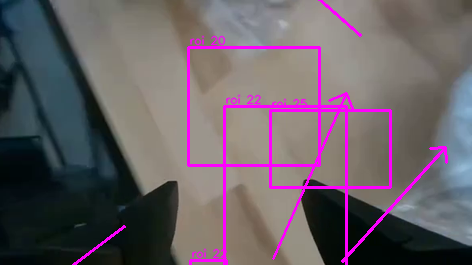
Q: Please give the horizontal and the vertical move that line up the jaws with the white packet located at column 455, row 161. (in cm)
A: right: 8.9cm and up: 1.1cm
